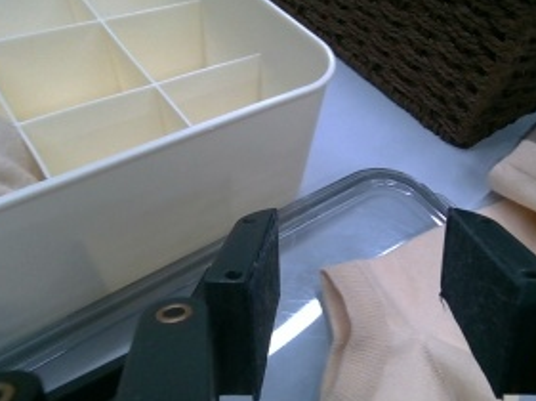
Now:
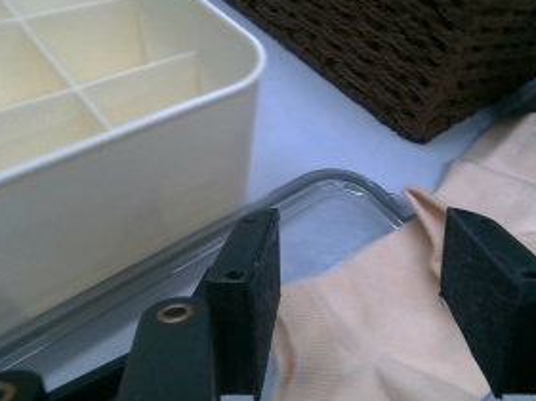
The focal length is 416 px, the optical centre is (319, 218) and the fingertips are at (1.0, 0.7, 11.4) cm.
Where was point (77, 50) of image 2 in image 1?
[148, 50]
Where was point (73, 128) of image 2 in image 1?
[155, 120]
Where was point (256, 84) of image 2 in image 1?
[324, 87]
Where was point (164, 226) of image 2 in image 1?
[233, 213]
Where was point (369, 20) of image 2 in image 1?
[419, 28]
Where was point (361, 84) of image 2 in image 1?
[407, 90]
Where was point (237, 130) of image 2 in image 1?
[301, 130]
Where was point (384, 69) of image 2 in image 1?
[432, 76]
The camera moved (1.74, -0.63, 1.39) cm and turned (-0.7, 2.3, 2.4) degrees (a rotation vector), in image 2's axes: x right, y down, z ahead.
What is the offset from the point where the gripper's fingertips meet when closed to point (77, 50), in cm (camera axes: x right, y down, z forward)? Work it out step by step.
Same point in image 1: (148, 50)
Lens distortion: small
With the camera's turn undone = (148, 50) rotated by (0.7, -2.3, -2.4) degrees = (120, 49)
Shift in x = 120 - 77 = 43 px
Pixels from centre = 120 - 319 = -199 px
Depth = (focal length * move right - pixels from centre * move ahead) / shift = (416 * 1.74 - (-199) * 1.39) / 43 = (723.84 - (-276.61)) / 43 = 1000.45 / 43 = 23.3 cm
Right of the camera: about -13.7 cm
Down from the camera: about -9.5 cm
From the fingertips = (right, down, depth) - fingertips = (-13.7, -9.5, 23.3) - (1.0, 0.7, 11.4) = (-14.7, -10.2, 11.9) cm
Between the fingers? no
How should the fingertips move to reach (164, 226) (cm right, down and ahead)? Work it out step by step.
Same point in image 1: (233, 213)
Lens distortion: small
With the camera's turn undone = (233, 213) rotated by (0.7, -2.3, -2.4) degrees = (215, 212)
Shift in x = 215 - 164 = 51 px
Pixels from centre = 215 - 319 = -104 px
Depth = (focal length * move right - pixels from centre * move ahead) / shift = (416 * 1.74 - (-104) * 1.39) / 51 = (723.84 - (-144.56)) / 51 = 868.4 / 51 = 17.0 cm
Right of the camera = (x - centre x) * depth / focal length = (164 - 319) * 17.0 / 416 = -6.3 cm
Down from the camera = (y - centre y) * depth / focal length = (226 - 218) * 17.0 / 416 = 0.3 cm
From the fingertips = (right, down, depth) - fingertips = (-6.3, 0.3, 17.0) - (1.0, 0.7, 11.4) = (-7.3, -0.4, 5.6) cm
Between the fingers? no
